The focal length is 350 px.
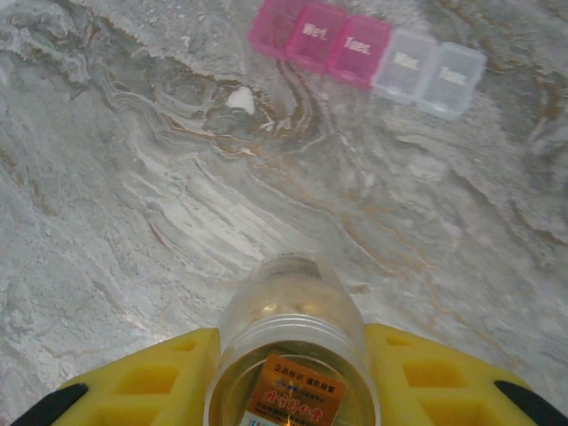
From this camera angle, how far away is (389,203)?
8.80 inches

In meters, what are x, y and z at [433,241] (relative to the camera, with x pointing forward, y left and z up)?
(0.218, -0.093, -0.018)

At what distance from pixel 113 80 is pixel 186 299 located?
17.3 cm

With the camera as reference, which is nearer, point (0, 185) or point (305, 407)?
point (305, 407)

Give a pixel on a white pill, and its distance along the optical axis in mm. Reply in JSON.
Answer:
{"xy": [240, 98], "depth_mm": 244}

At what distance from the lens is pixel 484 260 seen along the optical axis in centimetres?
21.3

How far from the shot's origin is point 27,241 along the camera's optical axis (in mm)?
258

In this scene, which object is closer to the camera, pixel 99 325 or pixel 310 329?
pixel 310 329

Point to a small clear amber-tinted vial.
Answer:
(291, 311)

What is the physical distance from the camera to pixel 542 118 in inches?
8.43

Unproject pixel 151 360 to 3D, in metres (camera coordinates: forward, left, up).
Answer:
(0.072, 0.028, -0.031)

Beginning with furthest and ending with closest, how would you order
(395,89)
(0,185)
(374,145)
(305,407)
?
1. (0,185)
2. (374,145)
3. (395,89)
4. (305,407)

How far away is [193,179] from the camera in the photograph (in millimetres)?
244

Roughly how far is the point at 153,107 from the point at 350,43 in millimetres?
145

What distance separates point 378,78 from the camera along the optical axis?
20.9cm

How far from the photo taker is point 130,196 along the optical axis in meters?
0.249

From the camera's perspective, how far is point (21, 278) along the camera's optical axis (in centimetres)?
25.6

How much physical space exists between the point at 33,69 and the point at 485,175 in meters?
0.340

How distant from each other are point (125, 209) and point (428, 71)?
8.69 inches
